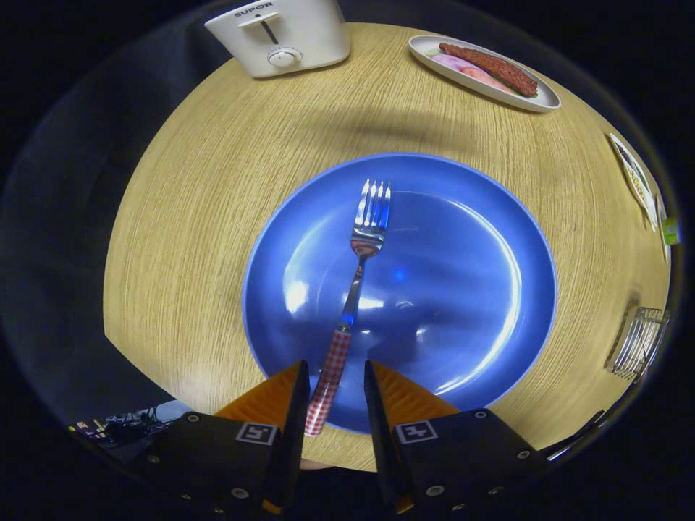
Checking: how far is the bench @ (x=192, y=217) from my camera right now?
19.3 cm
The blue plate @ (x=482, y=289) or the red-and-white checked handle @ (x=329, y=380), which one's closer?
The red-and-white checked handle
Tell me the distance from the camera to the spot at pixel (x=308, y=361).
15.6 cm
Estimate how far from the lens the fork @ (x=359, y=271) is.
15.8 cm
